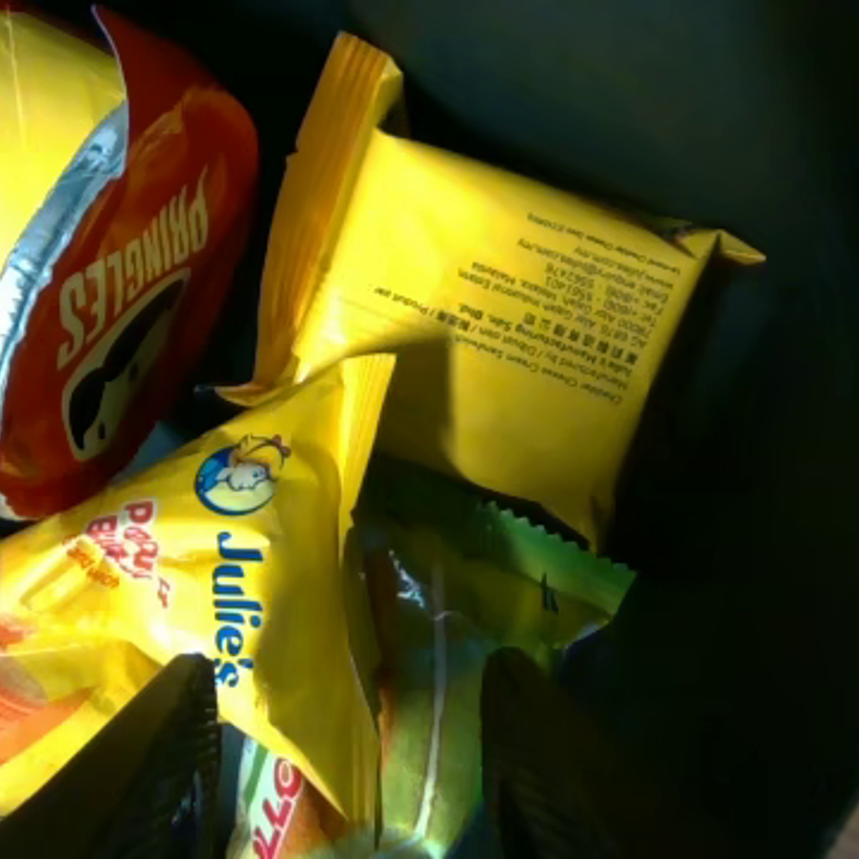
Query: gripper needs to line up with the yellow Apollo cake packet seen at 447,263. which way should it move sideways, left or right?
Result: Right
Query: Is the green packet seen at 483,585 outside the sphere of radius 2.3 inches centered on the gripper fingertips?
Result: No
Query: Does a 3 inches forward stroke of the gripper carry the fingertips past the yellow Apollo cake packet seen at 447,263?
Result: Yes
